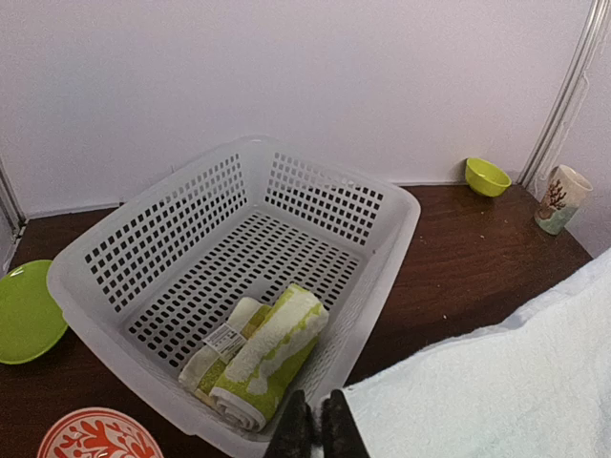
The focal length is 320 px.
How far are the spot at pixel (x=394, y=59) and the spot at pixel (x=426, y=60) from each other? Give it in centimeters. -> 6.4 centimeters
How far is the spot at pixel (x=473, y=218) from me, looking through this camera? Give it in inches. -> 22.5 inches
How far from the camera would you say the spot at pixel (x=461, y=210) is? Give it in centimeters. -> 58.4 centimeters
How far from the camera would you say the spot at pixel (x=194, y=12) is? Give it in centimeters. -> 32.7 centimeters
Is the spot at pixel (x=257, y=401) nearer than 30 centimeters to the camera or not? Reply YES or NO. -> YES
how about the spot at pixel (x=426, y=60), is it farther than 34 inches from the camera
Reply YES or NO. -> NO
